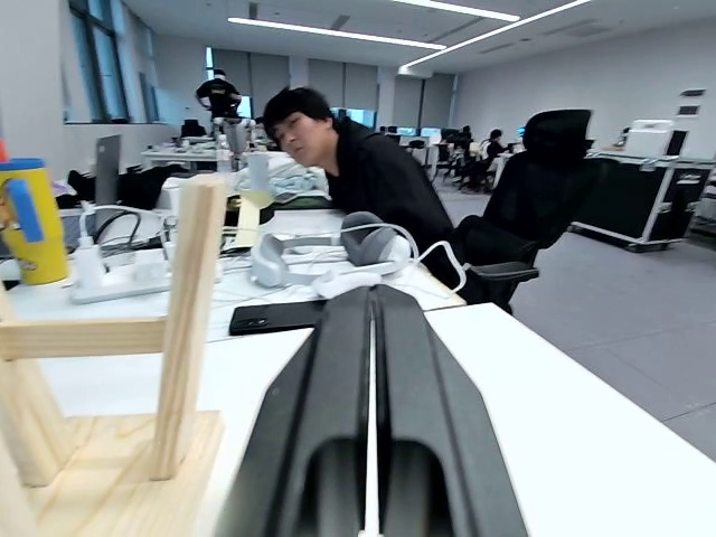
Tell me the distance from the viewpoint to the seat board at (100, 481). Measure in cm. A rough figure will do.
approx. 23 centimeters
In this picture, how far from the camera is pixel (241, 332) in cm? A rough figure will do.
approx. 47 centimeters
Compute the depth difference, pixel (460, 333) minus pixel (207, 229). Measure in cm. A rough figure will do.
approx. 30 centimeters
